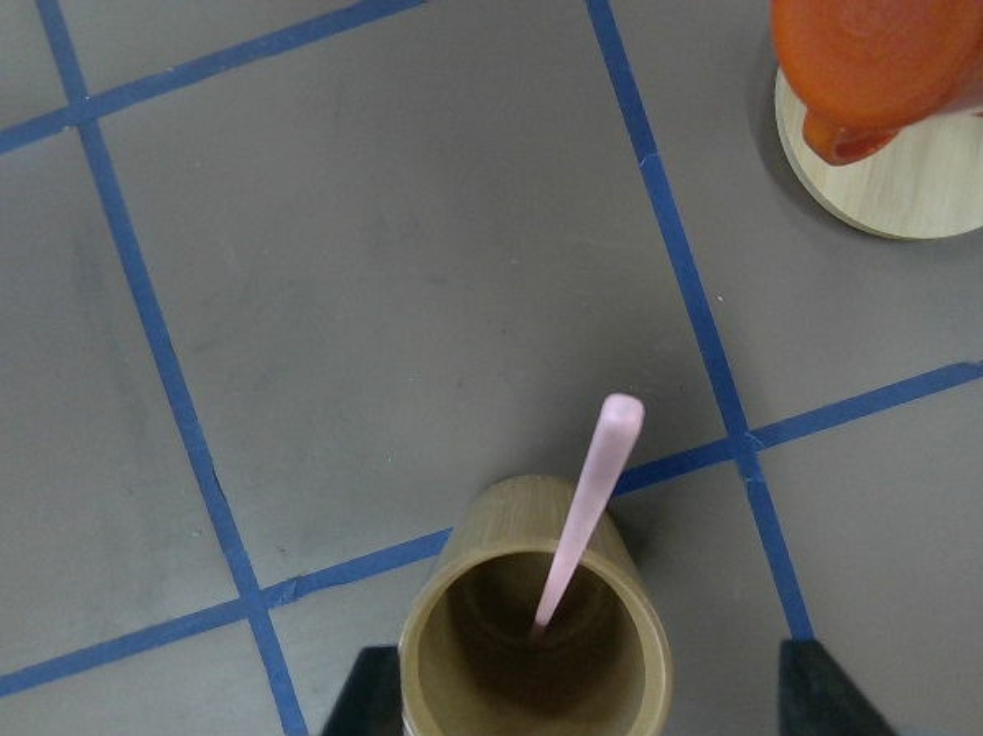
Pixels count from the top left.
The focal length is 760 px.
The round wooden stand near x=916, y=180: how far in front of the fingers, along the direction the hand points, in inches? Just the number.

7.1

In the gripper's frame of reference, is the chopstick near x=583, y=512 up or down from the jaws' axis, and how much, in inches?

1.1 up

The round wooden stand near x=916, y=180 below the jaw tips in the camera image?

no

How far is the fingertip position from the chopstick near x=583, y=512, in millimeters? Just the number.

38

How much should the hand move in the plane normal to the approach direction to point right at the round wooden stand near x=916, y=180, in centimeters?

15.4 right, then 13.5 up

